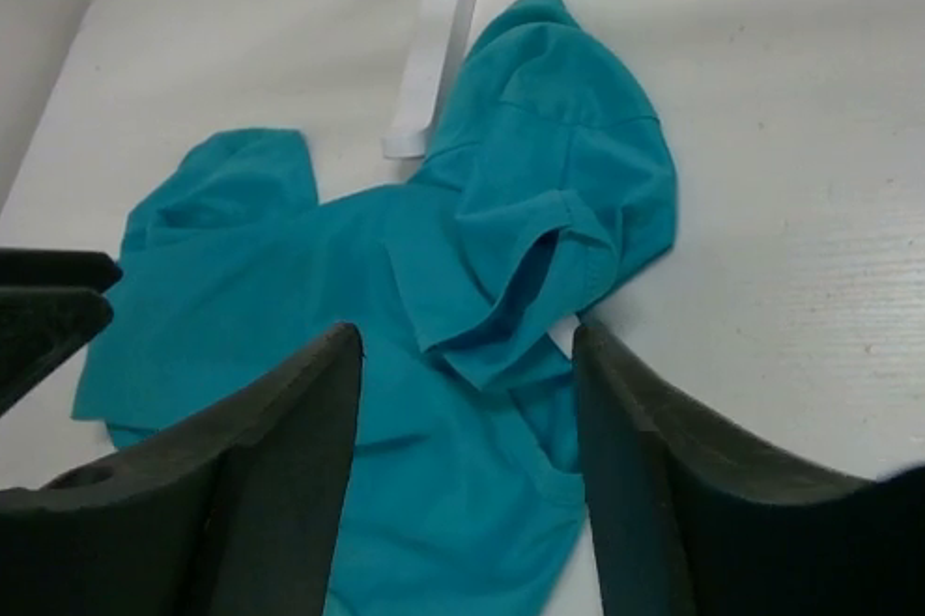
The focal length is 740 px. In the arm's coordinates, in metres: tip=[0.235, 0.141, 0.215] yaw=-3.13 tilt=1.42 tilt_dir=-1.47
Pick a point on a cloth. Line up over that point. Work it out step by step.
Cloth: pixel (565, 226)
Spot straight below the gripper: (725, 494)
Gap right in the image: about -0.034 m
Gap up in the image: about 0.101 m
Image right, in the arm's axes = (cos(yaw), sin(yaw)) = (cos(-3.13), sin(-3.13)) = (-1.000, -0.012)
Image up, in the arm's axes = (-sin(yaw), cos(yaw)) = (0.012, -1.000)
Move = gap right * image right + gap up * image up = -0.034 * (-1.000, -0.012) + 0.101 * (0.012, -1.000) = (0.035, -0.101) m
Target = tip + move = (0.235, 0.141) + (0.035, -0.101) = (0.270, 0.040) m
Length of the move = sqrt(0.035^2 + (-0.101)^2) = 0.107 m
Lined up already (within 0.02 m)? 0.107 >= 0.02, so no
